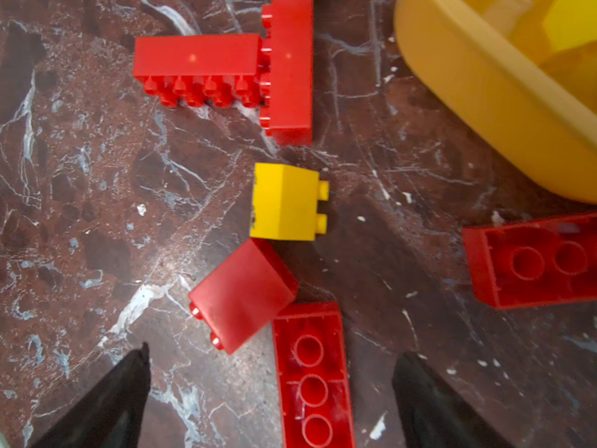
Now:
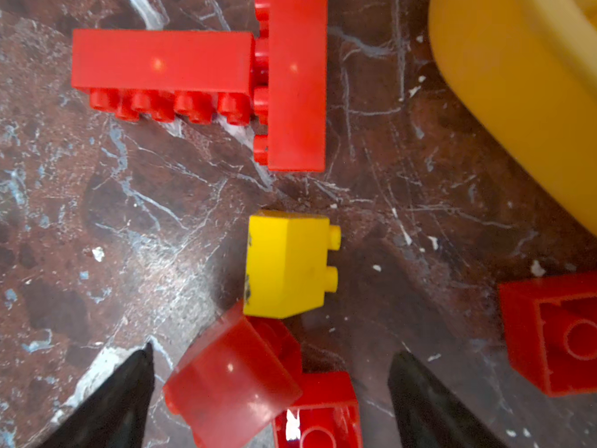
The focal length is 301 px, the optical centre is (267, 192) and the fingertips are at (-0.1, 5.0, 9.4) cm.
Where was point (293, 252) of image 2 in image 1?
[287, 190]
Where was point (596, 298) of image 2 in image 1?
[534, 228]
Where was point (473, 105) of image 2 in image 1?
[430, 84]
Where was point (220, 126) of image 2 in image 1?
[237, 109]
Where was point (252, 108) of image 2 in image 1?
[259, 88]
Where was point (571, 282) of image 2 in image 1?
[518, 220]
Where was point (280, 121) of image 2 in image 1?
[278, 94]
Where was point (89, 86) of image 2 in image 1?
[144, 74]
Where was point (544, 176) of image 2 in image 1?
[491, 137]
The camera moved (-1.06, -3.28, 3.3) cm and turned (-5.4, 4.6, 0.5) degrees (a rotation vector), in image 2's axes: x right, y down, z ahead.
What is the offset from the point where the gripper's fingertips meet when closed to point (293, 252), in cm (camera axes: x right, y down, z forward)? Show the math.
Same point in image 1: (287, 190)
Lens distortion: small
With the camera's turn undone = (287, 190) rotated by (5.4, -4.6, -0.5) degrees = (263, 161)
Parallax in y = 161 - 252 = -91 px
Pixels from centre = 161 - 192 = -31 px
Depth = (focal length * move down - pixels from centre * move ahead) / parallax = (301 * (-3.28) - (-31) * 3.3) / (-91) = (-987.28 - (-102.3)) / (-91) = -884.98 / (-91) = 9.7 cm
Right of the camera = (x - centre x) * depth / focal length = (293 - 267) * 9.7 / 301 = 0.8 cm
Down from the camera = (y - centre y) * depth / focal length = (252 - 192) * 9.7 / 301 = 1.9 cm
Offset = (right, down, depth) - fingertips = (0.8, 1.9, 9.7) - (-0.1, 5.0, 9.4) = (0.9, -3.1, 0.3) cm
Would closing now pinch that exact spot? no
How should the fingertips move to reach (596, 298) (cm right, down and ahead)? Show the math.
Same point in image 1: (534, 228)
Lens distortion: small
With the camera's turn undone = (534, 228) rotated by (5.4, -4.6, -0.5) degrees = (492, 196)
Parallax in x = 492 - 596 = -104 px
Pixels from centre = 492 - 267 = 225 px
Depth = (focal length * move right - pixels from centre * move ahead) / parallax = (301 * (-1.06) - 225 * 3.3) / (-104) = (-319.06 - 742.5) / (-104) = -1061.56 / (-104) = 10.2 cm
Right of the camera ≈ 11.2 cm
Down from the camera ≈ 3.3 cm
Offset = (right, down, depth) - fingertips = (11.2, 3.3, 10.2) - (-0.1, 5.0, 9.4) = (11.3, -1.7, 0.8) cm
Would closing now pinch that exact spot? no
